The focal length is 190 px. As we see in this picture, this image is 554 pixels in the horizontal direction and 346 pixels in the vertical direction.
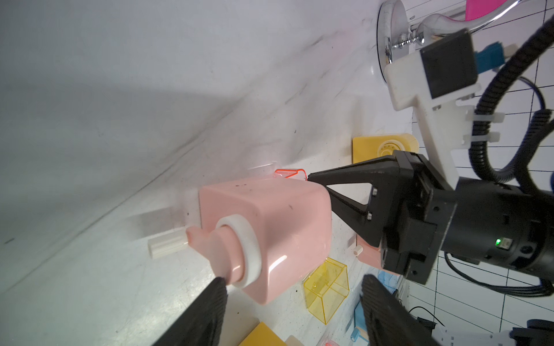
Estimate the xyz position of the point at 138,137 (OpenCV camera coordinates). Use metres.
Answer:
(-0.085, -0.020, 0.114)

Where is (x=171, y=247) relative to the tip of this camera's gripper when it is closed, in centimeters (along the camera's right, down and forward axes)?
(-7.2, -0.5, 3.0)

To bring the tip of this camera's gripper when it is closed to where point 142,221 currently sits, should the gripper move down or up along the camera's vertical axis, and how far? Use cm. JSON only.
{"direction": "up", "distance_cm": 2.3}

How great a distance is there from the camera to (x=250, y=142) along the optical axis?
0.568 ft

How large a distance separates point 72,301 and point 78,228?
0.035 m

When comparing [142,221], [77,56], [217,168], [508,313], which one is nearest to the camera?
[77,56]

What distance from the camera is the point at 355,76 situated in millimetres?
317

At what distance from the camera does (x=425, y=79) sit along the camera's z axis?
0.126 meters

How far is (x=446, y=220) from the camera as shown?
11.6 centimetres

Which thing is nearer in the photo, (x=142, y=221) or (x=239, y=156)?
(x=142, y=221)

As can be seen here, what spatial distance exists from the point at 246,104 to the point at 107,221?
0.393 feet

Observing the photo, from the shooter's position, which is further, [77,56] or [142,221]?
[142,221]

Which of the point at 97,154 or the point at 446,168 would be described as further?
the point at 446,168

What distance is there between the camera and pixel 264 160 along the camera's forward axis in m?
0.188

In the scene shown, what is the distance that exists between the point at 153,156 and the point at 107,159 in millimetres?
22

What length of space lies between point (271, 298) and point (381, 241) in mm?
109

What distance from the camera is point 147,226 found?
0.121 meters

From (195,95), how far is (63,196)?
3.43 inches

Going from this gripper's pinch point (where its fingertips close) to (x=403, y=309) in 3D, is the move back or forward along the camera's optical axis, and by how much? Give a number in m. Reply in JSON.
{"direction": "back", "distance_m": 0.024}

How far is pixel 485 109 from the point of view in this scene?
127mm

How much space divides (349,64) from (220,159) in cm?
25.7

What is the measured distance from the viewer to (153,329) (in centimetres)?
12.9

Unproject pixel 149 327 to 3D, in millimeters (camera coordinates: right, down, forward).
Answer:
(-88, 95, 127)

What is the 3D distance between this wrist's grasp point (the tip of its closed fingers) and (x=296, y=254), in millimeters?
15

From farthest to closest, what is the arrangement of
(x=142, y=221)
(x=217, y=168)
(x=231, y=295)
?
1. (x=231, y=295)
2. (x=217, y=168)
3. (x=142, y=221)

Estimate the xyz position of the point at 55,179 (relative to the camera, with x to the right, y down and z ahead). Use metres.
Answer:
(-0.108, 0.003, 0.092)

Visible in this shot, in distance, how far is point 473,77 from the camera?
0.116m
